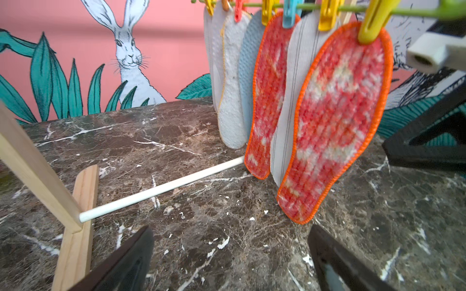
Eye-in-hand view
**In a left-to-right scan of the image, is the mottled red insole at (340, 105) met before or after the midpoint?
A) before
B) after**
B) after

**Which side of the mottled red insole do I put my fingers on to slide it closer to the gripper, left or right, in the camera view?
A) right
B) left**
A) right

**From the camera's view, to sweep the yellow clip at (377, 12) away from the gripper, do you sweep to the left?
A) yes
B) no**
B) no

**Say the yellow clip is blown leftward. Does it drift toward the middle or the edge of the image?
A) the edge
B) the middle**
B) the middle

